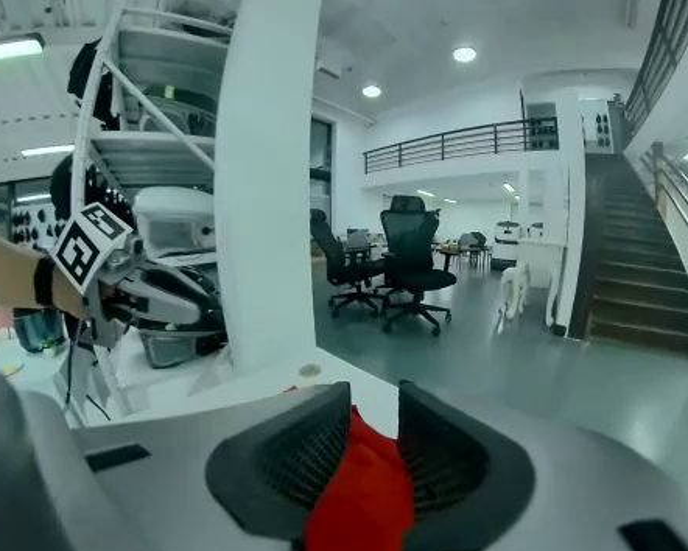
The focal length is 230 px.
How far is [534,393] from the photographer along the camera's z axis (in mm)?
989

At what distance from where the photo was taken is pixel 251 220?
0.641 meters

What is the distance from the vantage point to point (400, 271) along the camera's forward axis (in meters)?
1.933

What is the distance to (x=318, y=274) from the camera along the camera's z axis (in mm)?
4075

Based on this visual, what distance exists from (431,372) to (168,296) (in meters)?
1.447

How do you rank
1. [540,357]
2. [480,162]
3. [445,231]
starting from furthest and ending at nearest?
[445,231] → [480,162] → [540,357]

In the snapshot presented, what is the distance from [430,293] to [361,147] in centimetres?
582.8

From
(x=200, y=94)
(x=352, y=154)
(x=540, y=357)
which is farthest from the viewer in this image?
(x=352, y=154)

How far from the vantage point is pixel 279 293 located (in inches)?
28.73

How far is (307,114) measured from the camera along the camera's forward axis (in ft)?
2.233

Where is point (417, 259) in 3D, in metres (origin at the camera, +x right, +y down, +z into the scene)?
(0.675, -0.148, 2.071)

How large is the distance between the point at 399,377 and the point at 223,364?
97.2cm

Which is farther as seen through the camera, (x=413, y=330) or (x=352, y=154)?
(x=352, y=154)

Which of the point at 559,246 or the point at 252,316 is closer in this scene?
the point at 252,316

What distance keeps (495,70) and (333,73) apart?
386.7 centimetres

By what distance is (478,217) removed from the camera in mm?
5172

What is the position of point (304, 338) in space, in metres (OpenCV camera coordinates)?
(-0.141, 0.220, 0.815)

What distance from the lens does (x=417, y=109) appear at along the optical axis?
544.0 centimetres

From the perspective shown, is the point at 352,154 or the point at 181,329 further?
the point at 352,154

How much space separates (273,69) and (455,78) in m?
6.197

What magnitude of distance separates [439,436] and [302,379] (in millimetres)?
528

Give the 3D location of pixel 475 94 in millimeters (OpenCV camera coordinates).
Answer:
(3114, -4505, 4307)

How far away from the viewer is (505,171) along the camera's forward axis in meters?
4.294
